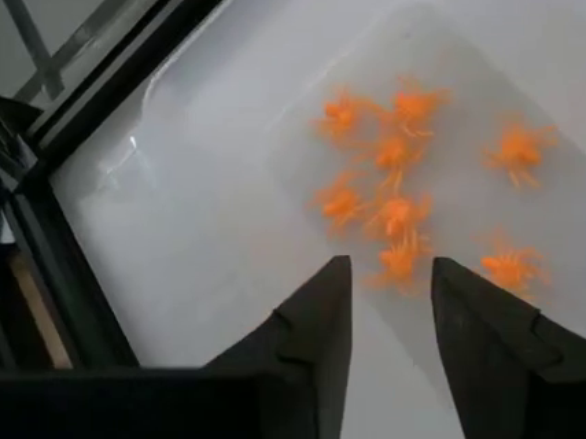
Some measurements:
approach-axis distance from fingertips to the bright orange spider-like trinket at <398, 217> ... 8.2 cm
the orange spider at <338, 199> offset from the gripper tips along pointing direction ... 9.5 cm
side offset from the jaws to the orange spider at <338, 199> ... left 1.7 cm
